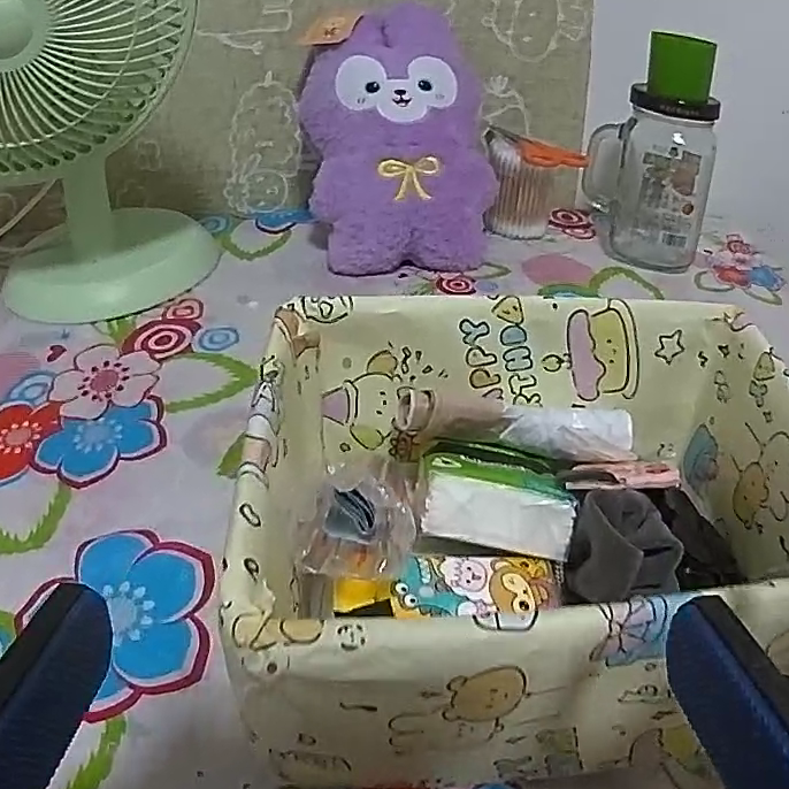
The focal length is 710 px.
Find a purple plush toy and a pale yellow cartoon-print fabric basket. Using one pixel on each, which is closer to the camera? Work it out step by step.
Purple plush toy: at (395, 142), depth ≈ 48.0 cm
Pale yellow cartoon-print fabric basket: at (527, 694), depth ≈ 15.7 cm
Depths: 15.7 < 48.0
Answer: pale yellow cartoon-print fabric basket
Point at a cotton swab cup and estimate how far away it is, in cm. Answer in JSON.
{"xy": [521, 182], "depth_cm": 54.5}
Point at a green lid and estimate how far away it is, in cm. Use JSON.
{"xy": [682, 66], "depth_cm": 44.8}
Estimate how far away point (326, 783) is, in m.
0.194
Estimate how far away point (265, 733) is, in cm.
17.0
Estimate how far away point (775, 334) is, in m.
0.457
